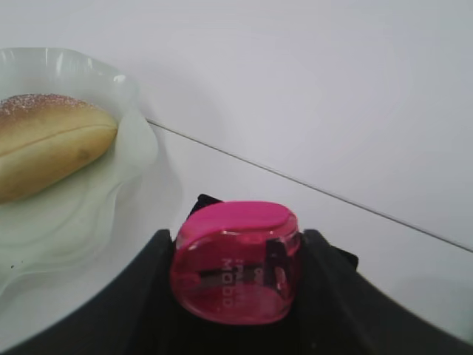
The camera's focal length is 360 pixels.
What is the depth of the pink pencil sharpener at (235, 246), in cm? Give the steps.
Real span ≈ 3.8 cm
Opposite edges: (230, 324), (239, 201)
Span in pixels = √((239 - 230)² + (324 - 201)²) = 123 px
Distance from the camera = focal length · real span / span in pixels = 360 · 3.8 / 123 = 11.1 cm
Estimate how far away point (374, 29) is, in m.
0.382
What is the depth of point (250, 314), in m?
0.113
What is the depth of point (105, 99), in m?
0.303
